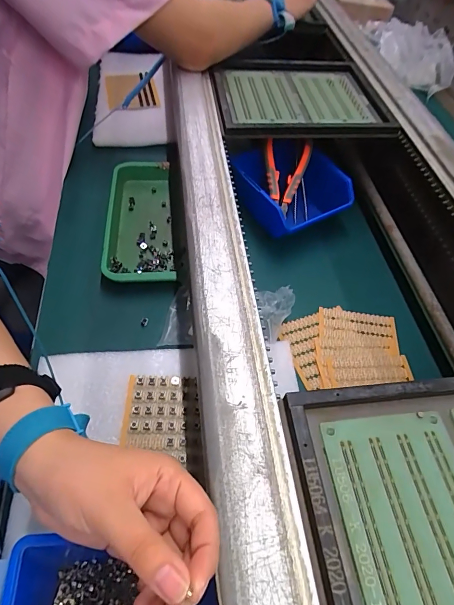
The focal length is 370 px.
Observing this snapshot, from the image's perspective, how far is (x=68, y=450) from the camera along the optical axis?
213mm

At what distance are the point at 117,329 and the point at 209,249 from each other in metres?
0.18

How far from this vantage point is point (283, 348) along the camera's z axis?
1.283 ft

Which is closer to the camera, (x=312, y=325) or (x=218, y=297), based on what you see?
(x=218, y=297)

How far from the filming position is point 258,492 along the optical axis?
0.21 m

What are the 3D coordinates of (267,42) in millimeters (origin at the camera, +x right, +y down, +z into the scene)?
(73, -465, 666)

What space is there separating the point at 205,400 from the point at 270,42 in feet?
2.25

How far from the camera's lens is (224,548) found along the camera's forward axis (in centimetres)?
19.8

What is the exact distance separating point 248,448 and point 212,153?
12.22 inches

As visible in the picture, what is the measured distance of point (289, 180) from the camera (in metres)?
0.51

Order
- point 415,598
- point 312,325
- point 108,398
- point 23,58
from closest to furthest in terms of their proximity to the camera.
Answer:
1. point 415,598
2. point 108,398
3. point 312,325
4. point 23,58

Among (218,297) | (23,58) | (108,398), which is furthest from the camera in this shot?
(23,58)

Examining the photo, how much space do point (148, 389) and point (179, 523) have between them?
15.6 cm

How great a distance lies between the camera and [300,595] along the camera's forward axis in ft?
0.63

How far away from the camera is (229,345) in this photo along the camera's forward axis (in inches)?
10.57

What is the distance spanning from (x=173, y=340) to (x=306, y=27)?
26.10 inches

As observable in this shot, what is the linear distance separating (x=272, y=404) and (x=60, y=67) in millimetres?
477

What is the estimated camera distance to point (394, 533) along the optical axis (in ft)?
0.71

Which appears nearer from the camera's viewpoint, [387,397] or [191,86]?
[387,397]

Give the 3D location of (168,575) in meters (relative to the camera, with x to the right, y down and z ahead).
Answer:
(-0.027, 0.124, 0.169)

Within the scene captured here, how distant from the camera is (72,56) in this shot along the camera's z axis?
44.7 cm

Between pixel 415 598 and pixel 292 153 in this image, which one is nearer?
pixel 415 598

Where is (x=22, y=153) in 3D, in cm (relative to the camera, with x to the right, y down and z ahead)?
(-29.7, -21.7, 54.1)
